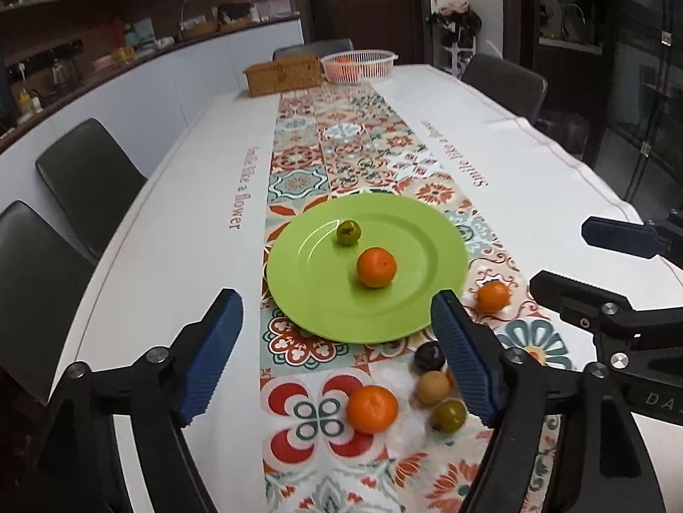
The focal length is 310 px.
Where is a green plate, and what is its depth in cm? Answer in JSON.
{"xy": [313, 283], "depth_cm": 32.9}
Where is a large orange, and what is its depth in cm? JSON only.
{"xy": [372, 408], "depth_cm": 19.3}
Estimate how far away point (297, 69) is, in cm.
95.8
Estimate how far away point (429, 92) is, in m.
0.830
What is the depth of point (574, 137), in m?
1.757
